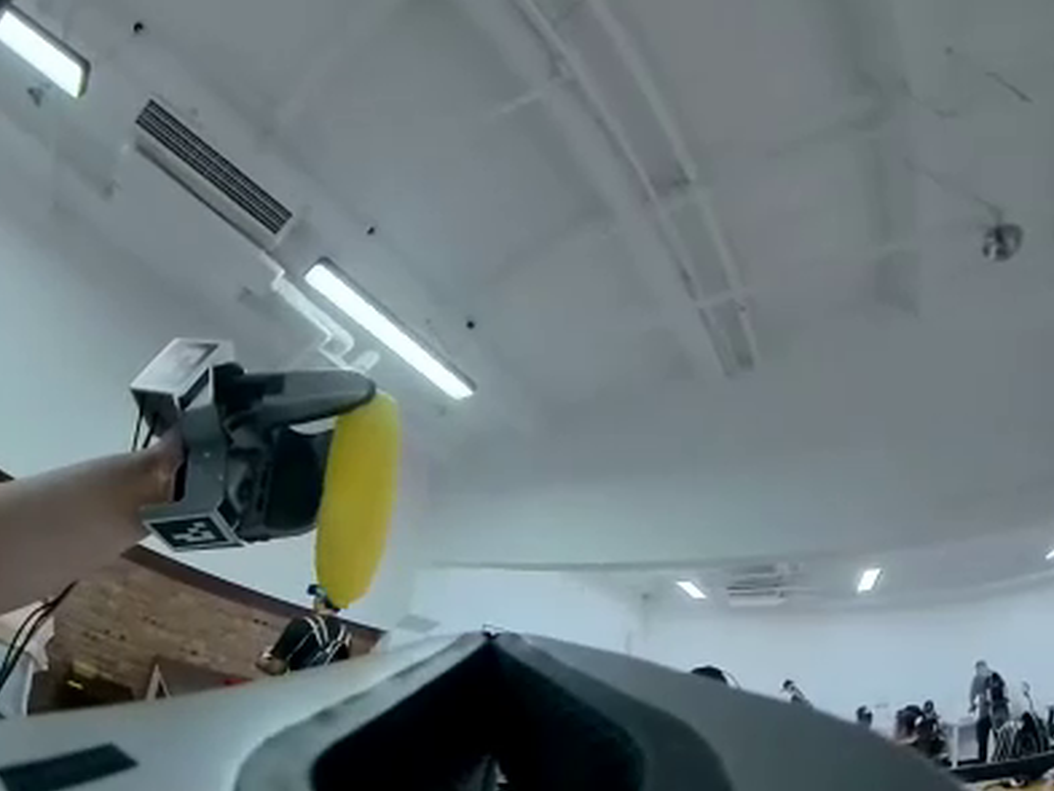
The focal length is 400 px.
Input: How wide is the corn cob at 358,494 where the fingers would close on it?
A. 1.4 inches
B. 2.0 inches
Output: B
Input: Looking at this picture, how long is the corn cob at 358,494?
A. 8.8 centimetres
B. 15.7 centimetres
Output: B
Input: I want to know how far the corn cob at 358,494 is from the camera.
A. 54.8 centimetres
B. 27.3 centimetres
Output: B
